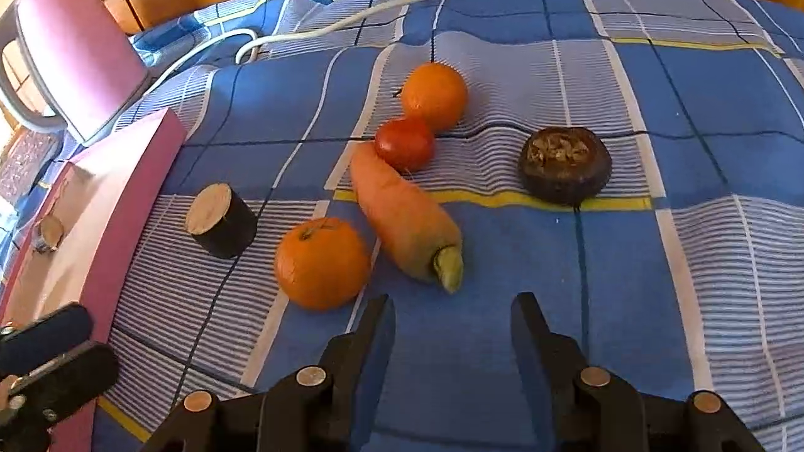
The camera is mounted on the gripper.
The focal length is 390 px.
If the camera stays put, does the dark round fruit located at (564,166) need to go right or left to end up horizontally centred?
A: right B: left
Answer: B
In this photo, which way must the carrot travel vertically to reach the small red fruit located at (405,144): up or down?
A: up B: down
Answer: A
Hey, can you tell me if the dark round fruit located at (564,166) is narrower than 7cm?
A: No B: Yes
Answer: B
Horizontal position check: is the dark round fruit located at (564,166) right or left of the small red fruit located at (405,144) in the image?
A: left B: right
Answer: B
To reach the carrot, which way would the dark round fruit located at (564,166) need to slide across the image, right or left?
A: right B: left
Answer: B
